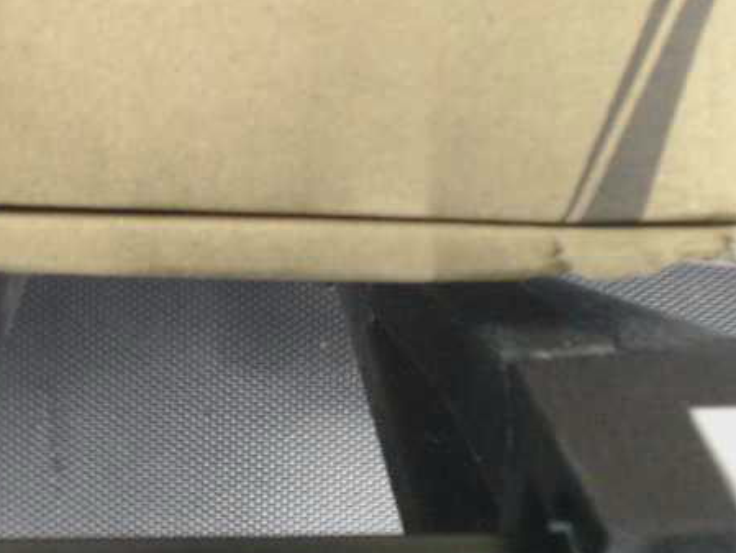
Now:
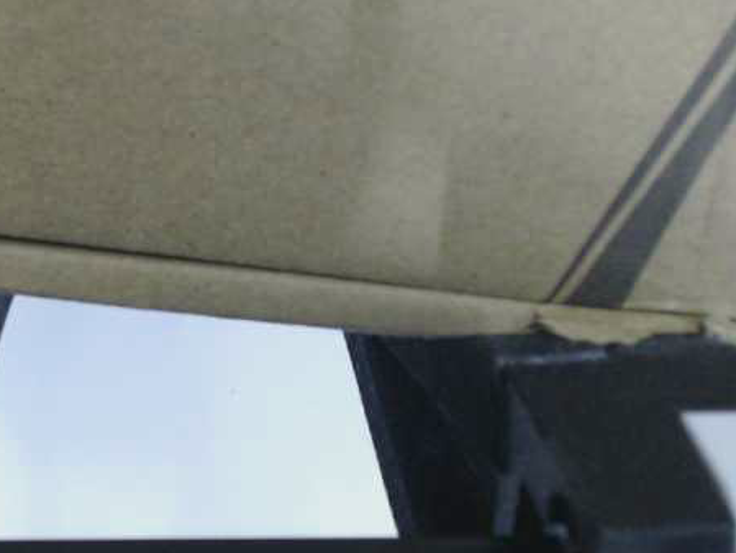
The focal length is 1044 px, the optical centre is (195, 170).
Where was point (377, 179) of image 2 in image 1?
moved
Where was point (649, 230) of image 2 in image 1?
moved
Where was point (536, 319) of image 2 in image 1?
moved
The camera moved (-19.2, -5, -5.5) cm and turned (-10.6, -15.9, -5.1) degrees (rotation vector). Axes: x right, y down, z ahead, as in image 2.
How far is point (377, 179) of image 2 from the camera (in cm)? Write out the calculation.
Same point in image 1: it moved, so can't triangulate
Depth by eye ≈ 9.4 cm
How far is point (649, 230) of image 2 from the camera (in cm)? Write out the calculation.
Same point in image 1: it moved, so can't triangulate
Depth by eye ≈ 9.6 cm
